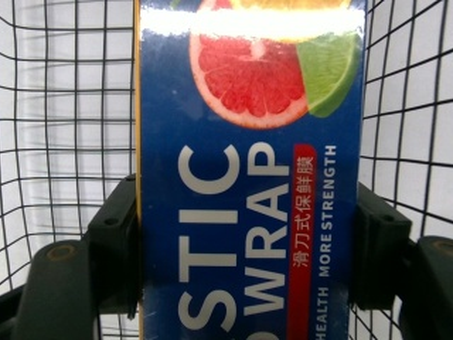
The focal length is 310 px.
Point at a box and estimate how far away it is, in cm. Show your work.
Pixel: (249, 81)
Endpoints: (139, 169), (357, 169)
Apparent span = 357 - 139 = 218 px
Actual span ≈ 4.4 cm
Depth = focal length * actual span / apparent span = 310 * 4.4 / 218 = 6.3 cm
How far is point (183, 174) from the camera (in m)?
0.062
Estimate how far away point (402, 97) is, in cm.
12.9
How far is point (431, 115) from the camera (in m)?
0.129
